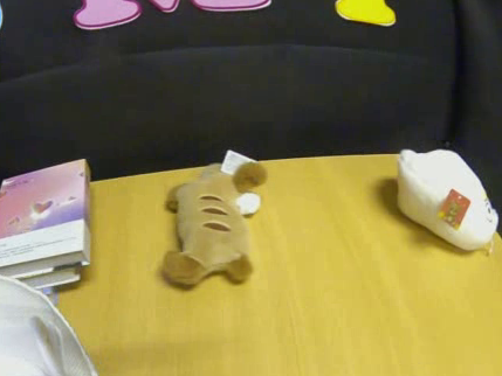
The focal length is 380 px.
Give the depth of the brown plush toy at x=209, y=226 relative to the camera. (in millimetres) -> 500 mm
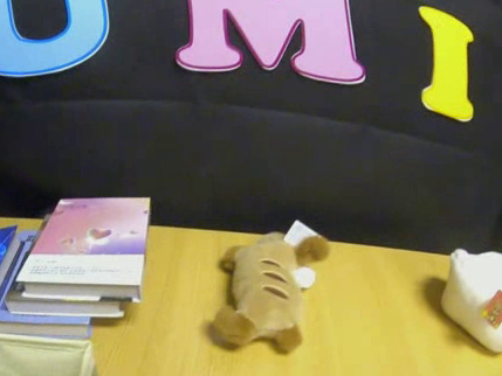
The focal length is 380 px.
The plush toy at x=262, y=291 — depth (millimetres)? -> 470 mm
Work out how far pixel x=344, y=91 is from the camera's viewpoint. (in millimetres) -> 709 mm
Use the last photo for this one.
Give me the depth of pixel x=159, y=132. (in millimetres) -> 709 mm
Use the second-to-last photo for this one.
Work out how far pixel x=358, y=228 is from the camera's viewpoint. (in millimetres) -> 595 mm
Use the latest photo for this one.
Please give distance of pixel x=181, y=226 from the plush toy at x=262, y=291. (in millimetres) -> 368 mm
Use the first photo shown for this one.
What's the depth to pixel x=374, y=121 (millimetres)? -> 849 mm
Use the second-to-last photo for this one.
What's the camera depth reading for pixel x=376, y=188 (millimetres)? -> 692 mm
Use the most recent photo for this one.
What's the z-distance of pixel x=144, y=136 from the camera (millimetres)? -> 708 mm
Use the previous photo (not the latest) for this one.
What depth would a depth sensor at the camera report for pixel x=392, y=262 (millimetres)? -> 535 mm
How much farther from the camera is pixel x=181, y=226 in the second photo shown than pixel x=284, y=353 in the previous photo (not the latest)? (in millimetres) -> 391 mm
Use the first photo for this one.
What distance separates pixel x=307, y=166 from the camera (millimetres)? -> 745 mm
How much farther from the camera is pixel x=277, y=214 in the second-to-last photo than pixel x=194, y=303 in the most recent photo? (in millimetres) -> 101 mm
